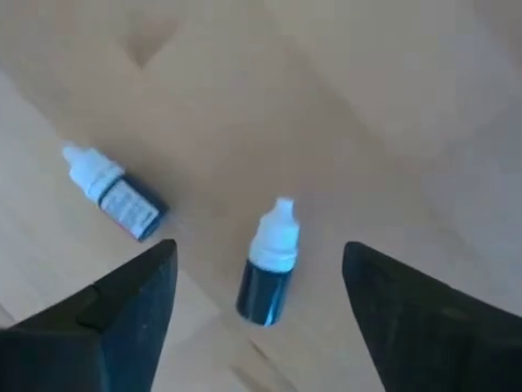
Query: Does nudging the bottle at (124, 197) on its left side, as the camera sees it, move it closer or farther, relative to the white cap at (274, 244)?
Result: closer
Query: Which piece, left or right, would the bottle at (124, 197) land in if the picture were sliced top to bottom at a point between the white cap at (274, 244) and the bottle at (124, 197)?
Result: left
